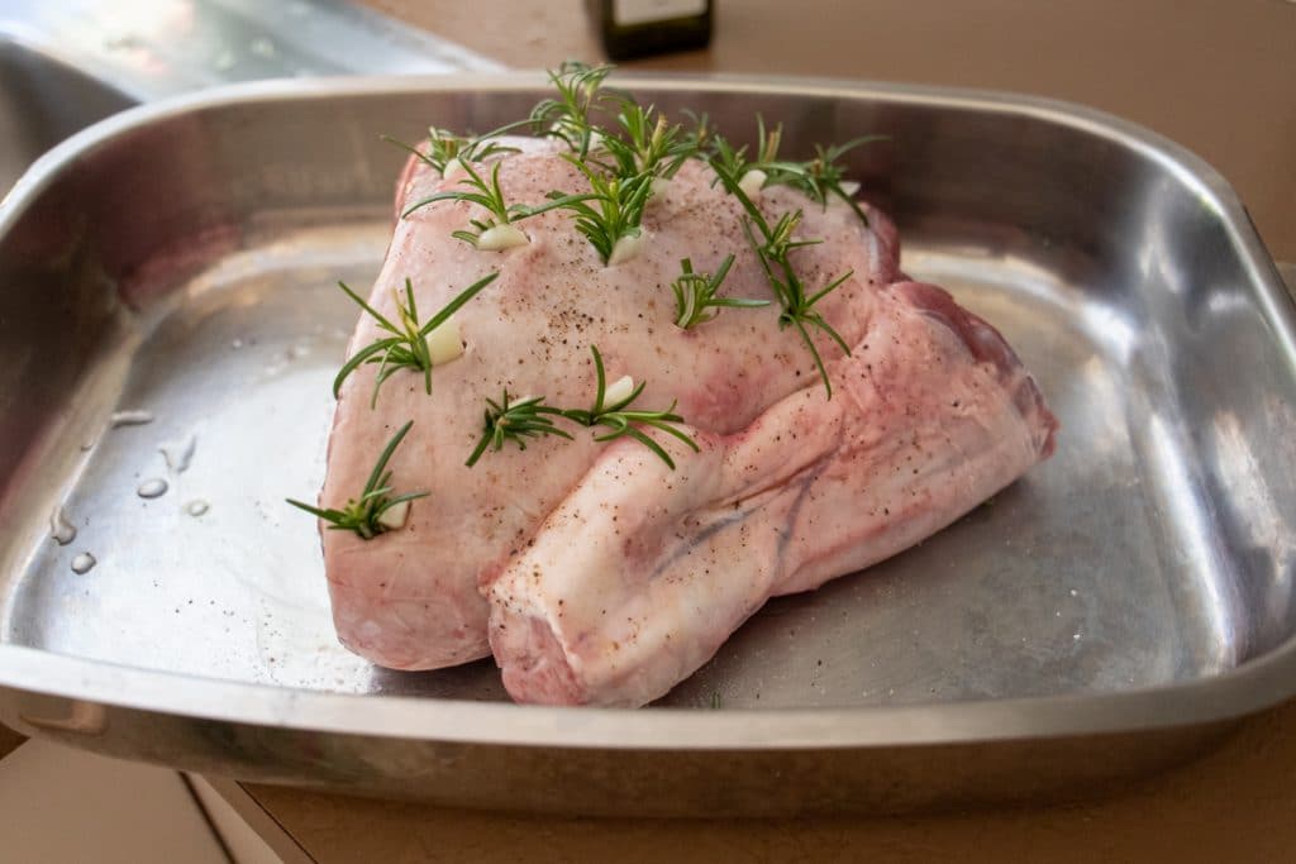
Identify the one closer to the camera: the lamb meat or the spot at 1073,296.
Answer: the lamb meat
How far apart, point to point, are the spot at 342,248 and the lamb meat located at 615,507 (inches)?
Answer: 9.9 inches
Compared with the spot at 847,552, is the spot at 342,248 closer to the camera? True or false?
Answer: false
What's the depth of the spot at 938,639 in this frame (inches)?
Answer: 20.6 inches
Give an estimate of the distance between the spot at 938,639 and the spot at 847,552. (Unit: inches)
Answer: 1.7 inches
